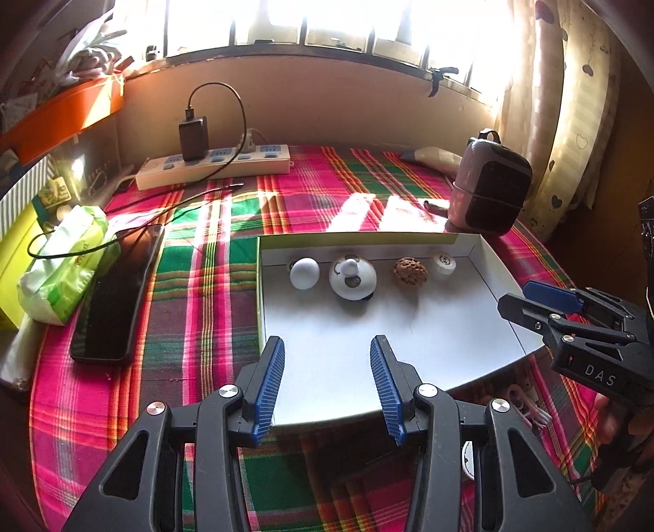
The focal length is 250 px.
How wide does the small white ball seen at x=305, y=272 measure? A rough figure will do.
I'd say 2 centimetres.
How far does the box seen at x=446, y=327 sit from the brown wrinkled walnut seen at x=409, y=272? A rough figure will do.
Straight line: 6 centimetres.
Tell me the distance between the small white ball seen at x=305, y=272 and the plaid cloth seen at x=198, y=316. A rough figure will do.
Just about 9 centimetres.
